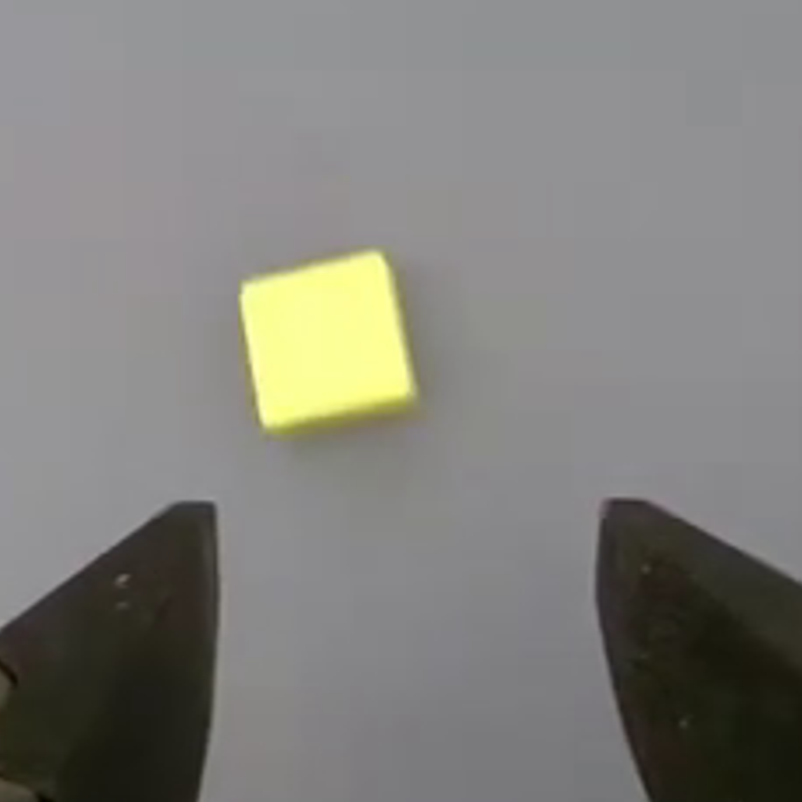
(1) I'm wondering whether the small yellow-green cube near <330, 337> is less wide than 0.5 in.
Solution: no
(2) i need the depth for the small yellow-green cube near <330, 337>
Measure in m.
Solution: About 0.23 m from the camera.
